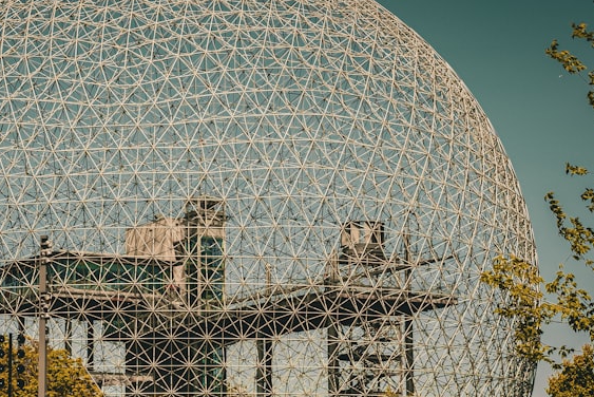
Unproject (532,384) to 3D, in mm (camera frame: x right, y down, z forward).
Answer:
(14324, 11414, 62918)

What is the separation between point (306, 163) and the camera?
4944 centimetres

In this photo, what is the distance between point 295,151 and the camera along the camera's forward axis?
49623mm

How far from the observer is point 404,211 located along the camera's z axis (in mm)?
52013

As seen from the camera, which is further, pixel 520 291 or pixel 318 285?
pixel 318 285

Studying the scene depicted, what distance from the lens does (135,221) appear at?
46699 millimetres

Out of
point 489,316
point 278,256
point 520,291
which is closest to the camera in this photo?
point 520,291

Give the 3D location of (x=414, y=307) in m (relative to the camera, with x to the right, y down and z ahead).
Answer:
(6.05, 5.68, 52.96)

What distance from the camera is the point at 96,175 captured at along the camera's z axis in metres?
47.4

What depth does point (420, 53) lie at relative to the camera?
6081 centimetres

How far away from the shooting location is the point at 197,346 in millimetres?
48386

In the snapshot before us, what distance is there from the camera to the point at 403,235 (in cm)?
5197

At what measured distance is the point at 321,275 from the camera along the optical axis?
4818 cm

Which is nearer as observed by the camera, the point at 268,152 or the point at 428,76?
the point at 268,152

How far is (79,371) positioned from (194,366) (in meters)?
5.82

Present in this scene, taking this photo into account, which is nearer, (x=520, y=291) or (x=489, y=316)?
(x=520, y=291)

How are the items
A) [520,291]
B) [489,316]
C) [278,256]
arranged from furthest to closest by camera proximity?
[489,316] > [278,256] > [520,291]

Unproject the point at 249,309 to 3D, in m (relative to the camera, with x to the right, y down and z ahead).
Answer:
(-2.22, 5.20, 46.93)

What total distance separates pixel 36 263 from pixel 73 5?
14.9 m

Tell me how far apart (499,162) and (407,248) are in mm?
12743

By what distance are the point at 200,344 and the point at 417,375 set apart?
39.2ft

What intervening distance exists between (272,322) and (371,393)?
656cm

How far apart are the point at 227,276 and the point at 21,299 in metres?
10.0
